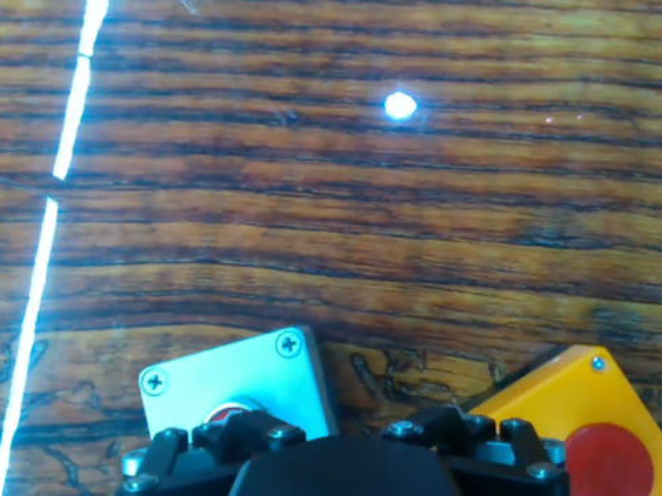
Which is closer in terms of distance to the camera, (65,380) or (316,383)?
(316,383)

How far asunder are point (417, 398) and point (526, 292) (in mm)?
85

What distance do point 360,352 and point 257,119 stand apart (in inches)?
5.88

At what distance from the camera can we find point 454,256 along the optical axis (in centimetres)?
35.3

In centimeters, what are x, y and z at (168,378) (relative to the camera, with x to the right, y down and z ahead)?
(-6.9, 5.6, 27.0)

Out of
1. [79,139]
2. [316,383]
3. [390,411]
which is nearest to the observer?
[316,383]

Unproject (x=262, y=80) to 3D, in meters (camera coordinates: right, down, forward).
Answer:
(-0.041, -0.100, 0.373)

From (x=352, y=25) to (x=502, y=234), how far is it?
0.154 m

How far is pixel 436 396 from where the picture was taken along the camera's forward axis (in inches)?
13.53

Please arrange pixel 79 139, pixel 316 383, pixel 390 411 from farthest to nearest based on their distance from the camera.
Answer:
1. pixel 79 139
2. pixel 390 411
3. pixel 316 383

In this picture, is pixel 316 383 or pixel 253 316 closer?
pixel 316 383

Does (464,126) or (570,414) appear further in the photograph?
(464,126)

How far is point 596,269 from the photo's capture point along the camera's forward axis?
1.138 feet

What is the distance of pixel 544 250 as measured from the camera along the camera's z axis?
13.78 inches

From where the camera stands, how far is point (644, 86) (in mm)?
358

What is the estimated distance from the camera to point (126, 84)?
1.242 feet

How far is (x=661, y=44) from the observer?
0.361 metres

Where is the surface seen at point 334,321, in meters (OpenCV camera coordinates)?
(0.002, 0.042, 0.352)

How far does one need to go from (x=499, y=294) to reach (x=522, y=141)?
0.090 metres

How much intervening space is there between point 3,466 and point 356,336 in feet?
0.680

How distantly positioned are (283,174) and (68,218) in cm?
12.8

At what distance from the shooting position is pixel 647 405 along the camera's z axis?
0.336 meters

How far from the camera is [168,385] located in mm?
270
